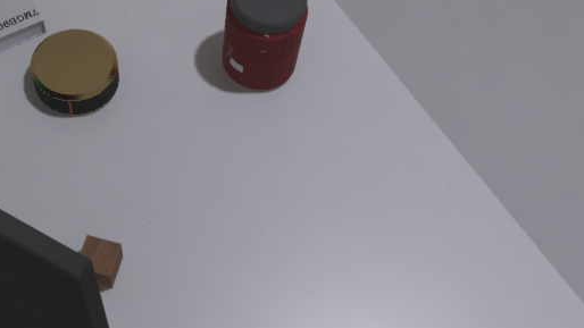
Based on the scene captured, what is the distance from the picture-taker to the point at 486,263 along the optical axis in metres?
0.751

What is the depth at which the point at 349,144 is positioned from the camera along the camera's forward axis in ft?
2.594

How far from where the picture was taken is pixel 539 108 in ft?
5.524

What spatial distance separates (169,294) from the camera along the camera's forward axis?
0.695 meters

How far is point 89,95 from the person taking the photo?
2.430 feet

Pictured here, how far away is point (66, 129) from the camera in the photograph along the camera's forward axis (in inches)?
29.78

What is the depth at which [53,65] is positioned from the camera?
748mm

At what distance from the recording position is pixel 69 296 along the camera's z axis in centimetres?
27.1
